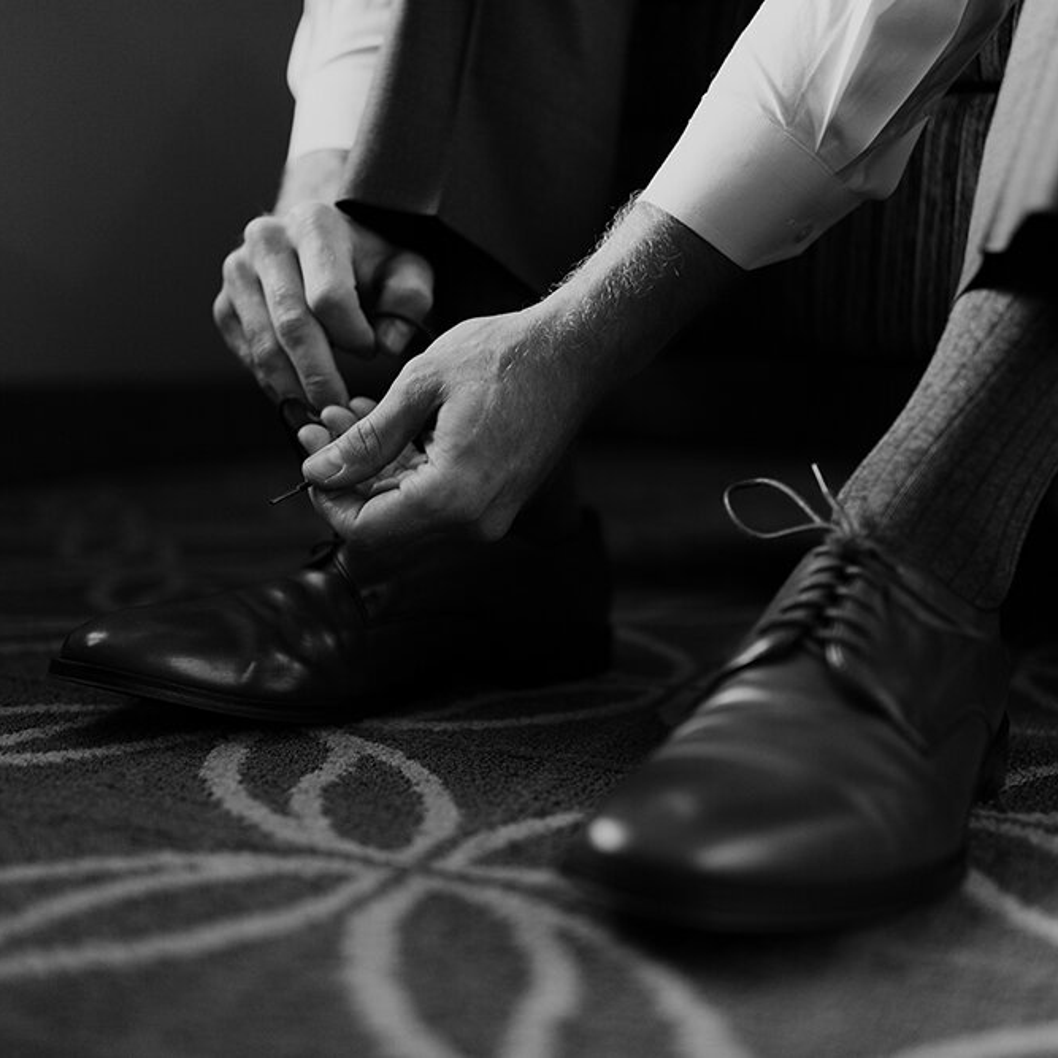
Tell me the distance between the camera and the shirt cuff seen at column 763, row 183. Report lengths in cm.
Approximately 96.0 cm.

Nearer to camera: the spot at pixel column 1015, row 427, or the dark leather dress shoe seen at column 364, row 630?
Pretty sure it's the spot at pixel column 1015, row 427.

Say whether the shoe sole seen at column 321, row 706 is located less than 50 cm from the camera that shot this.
No

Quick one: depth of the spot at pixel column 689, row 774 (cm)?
Estimated at 79.3 cm.

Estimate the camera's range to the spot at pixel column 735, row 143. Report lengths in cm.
It's roughly 95.3 cm from the lens.

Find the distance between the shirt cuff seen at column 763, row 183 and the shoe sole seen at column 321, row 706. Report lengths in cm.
About 32.5 cm, straight-line.

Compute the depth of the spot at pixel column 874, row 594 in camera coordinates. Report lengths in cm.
Somewhere near 84.6 cm.

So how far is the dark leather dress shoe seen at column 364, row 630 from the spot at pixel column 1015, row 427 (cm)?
34.3 cm

